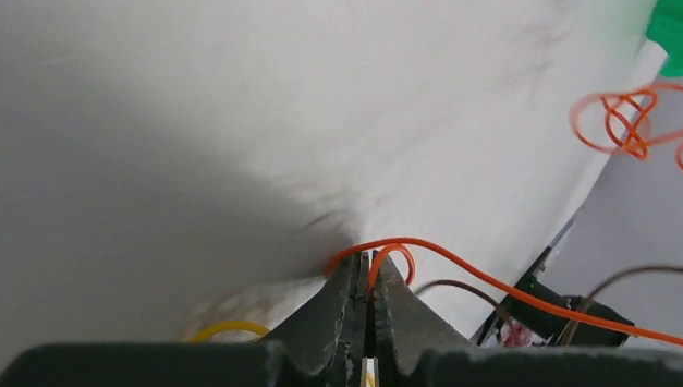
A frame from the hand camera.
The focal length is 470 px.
Depth reading at point column 287, row 168? -> Approx. 99 mm.
How far from point column 129, row 313 is point column 608, row 3? -> Approx. 258 mm.
What's the depth of point column 147, row 254 in this frame? -> Approx. 82 mm.
Estimate the camera's range to point column 608, row 3. -> Approx. 233 mm.
depth check: point column 680, row 80 vs point column 129, row 313, which is farther -> Point column 680, row 80.
Point column 203, row 178 — depth? -> Approx. 82 mm.
